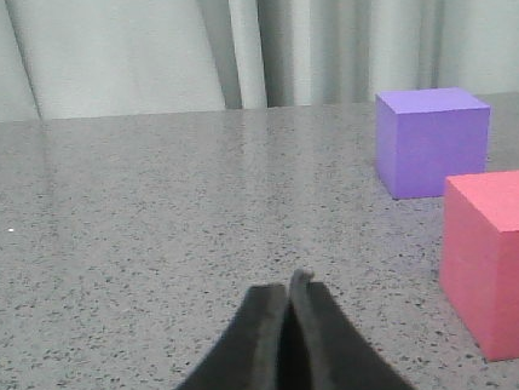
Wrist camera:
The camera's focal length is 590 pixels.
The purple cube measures 7.5 cm across.
